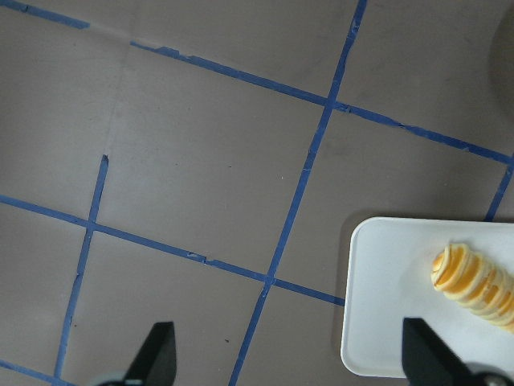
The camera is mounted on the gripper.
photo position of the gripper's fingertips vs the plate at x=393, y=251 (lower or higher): lower
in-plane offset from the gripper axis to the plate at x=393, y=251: right 156 mm; down 47 mm
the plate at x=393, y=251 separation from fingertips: 350 mm
